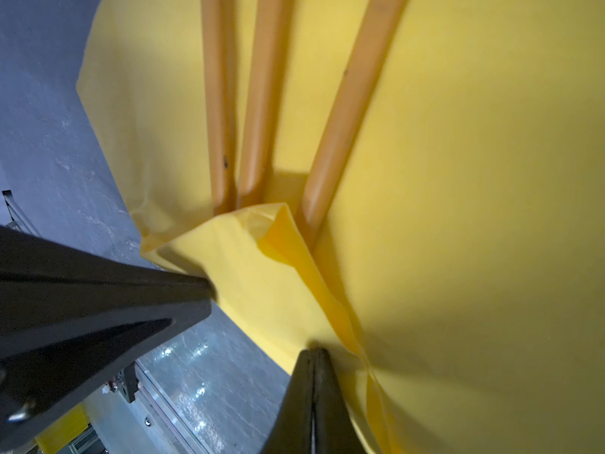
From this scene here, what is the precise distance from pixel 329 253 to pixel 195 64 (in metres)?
0.073

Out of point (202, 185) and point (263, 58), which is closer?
point (263, 58)

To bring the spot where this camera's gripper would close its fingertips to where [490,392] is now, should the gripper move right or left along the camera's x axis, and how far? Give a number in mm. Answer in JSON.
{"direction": "right", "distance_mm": 44}

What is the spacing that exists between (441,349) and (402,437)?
3.8cm

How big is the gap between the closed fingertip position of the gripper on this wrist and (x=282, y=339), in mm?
13

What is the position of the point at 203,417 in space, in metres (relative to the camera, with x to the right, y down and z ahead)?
(-0.073, 0.132, 0.196)

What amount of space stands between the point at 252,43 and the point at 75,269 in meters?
0.091

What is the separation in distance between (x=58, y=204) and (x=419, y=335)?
0.342m

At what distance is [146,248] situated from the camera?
13.3cm

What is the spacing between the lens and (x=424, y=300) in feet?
0.215

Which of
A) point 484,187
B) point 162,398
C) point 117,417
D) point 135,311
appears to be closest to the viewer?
point 484,187

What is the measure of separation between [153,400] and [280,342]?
246 mm

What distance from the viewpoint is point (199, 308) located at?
113 millimetres

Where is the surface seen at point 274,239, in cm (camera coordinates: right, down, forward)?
(-0.8, 0.3, 7.3)

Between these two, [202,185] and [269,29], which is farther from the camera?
[202,185]

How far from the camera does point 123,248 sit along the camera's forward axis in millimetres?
192

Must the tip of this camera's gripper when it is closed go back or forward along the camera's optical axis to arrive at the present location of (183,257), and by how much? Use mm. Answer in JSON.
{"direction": "forward", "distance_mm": 19}

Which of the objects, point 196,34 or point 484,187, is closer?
point 484,187

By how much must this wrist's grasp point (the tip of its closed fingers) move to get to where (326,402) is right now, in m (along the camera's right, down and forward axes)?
(0.003, -0.004, -0.027)

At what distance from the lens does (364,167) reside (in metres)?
0.063

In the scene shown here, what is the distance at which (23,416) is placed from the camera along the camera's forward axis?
0.297ft

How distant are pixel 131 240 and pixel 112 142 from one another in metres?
0.067

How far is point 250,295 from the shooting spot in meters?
0.100

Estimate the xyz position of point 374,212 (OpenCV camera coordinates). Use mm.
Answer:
(19, -4, 66)

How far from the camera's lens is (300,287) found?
79mm

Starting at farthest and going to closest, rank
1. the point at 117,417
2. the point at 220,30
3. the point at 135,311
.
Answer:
1. the point at 117,417
2. the point at 135,311
3. the point at 220,30

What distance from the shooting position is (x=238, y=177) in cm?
9.0
